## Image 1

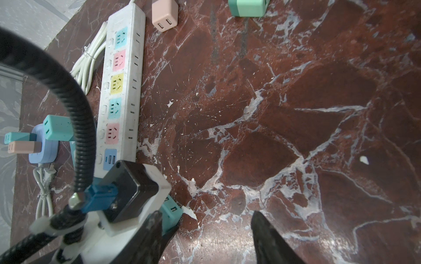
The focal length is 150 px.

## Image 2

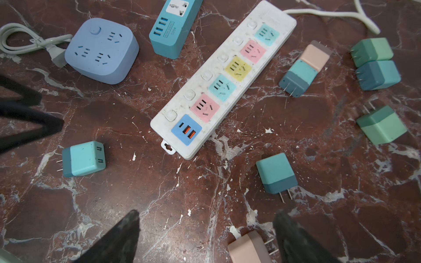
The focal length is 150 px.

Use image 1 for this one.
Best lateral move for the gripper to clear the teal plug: right.
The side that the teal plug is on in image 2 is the left.
